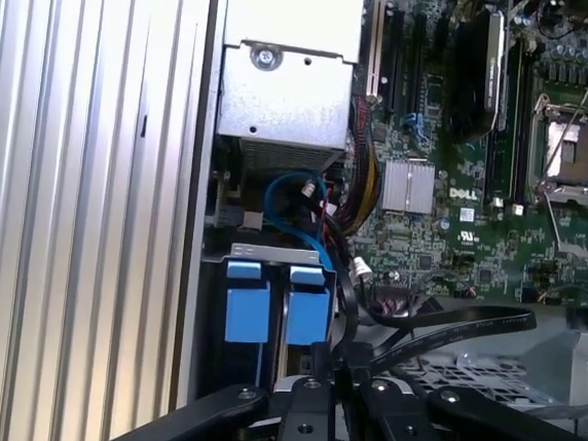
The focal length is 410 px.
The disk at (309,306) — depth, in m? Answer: 0.20 metres
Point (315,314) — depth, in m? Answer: 0.20 metres
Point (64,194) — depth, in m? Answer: 0.34 metres
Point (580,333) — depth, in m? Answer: 0.28 metres
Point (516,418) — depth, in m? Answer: 0.10 metres
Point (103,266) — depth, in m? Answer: 0.34 metres
